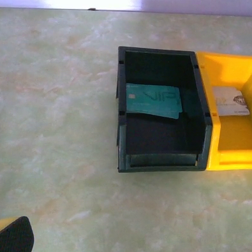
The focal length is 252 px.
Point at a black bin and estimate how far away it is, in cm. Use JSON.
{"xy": [163, 161], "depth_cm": 33.1}
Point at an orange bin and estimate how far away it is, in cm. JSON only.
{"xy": [245, 161], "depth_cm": 35.0}
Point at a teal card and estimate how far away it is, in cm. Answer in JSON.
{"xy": [154, 100], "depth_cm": 41.3}
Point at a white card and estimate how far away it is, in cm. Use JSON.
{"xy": [231, 103], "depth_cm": 43.6}
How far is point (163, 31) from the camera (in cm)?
53.4
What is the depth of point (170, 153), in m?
0.327
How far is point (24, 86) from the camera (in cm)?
40.6
